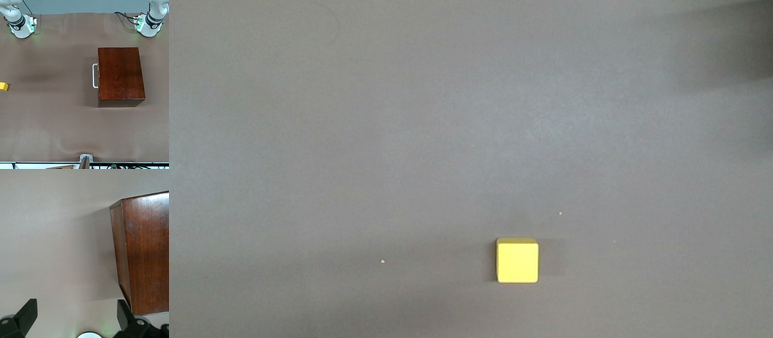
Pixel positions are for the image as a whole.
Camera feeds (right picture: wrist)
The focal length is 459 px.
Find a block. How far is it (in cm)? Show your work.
Location: (516, 262)
Edges: (517, 238), (517, 282)
Apparent size = 282 - 238 = 44 px
Real size ≈ 5.7 cm
Depth = focal length * real size / apparent size = 459 * 5.7 / 44 = 59.5 cm
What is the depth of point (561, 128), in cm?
59.4
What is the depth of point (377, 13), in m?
0.576
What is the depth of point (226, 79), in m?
0.582
